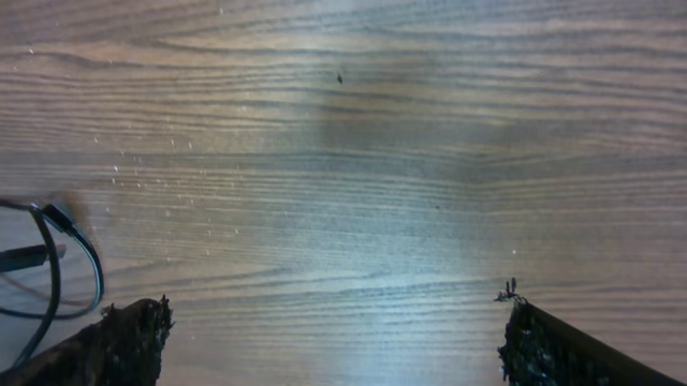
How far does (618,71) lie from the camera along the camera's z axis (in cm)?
18.4

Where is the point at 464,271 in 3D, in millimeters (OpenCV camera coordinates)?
(87, 57, 245)

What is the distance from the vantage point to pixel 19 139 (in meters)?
0.253

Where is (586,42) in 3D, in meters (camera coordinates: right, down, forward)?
(0.129, -0.078, 0.181)

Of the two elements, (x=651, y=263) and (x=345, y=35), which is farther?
(x=651, y=263)

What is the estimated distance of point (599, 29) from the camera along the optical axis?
178 millimetres

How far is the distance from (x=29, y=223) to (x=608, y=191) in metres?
0.425

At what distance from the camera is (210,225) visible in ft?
0.850

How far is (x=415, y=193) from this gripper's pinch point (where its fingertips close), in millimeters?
145

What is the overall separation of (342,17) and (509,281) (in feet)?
0.670

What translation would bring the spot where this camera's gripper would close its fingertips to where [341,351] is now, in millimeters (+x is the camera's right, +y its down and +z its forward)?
(2, 99, 196)

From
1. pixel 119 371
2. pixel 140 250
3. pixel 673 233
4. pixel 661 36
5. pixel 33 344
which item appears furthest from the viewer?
pixel 33 344

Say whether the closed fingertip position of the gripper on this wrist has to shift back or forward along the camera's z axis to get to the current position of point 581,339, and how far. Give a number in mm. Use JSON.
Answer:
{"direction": "back", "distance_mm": 25}

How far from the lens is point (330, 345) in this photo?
29.1cm

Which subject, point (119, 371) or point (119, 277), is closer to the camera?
point (119, 371)

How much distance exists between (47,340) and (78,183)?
0.636 ft

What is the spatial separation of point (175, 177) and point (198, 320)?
0.133m

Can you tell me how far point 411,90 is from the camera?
0.202 m

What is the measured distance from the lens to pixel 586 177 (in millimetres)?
207

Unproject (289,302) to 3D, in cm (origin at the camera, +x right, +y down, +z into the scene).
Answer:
(-4.1, 8.9, 27.8)

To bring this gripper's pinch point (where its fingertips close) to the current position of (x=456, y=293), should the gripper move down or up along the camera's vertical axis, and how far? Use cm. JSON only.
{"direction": "down", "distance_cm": 3.9}

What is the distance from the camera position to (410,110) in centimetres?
20.7

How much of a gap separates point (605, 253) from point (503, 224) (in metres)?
0.069

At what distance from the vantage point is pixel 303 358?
0.986 feet

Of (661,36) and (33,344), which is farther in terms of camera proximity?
(33,344)

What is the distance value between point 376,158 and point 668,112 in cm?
16.1

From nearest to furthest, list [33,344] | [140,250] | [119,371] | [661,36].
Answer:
[119,371], [661,36], [140,250], [33,344]
